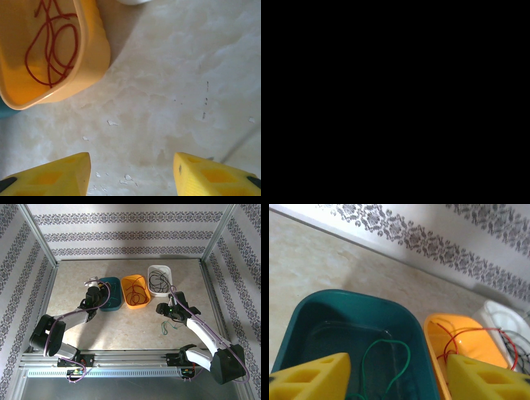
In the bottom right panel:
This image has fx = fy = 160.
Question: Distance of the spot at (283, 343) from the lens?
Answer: Approximately 143 millimeters.

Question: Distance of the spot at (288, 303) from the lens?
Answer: Approximately 235 millimeters.

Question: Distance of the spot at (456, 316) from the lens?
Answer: Approximately 300 millimeters.

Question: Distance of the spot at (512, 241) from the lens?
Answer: Approximately 451 millimeters.

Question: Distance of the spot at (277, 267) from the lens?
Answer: Approximately 266 millimeters.

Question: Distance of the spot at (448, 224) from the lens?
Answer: Approximately 409 millimeters.

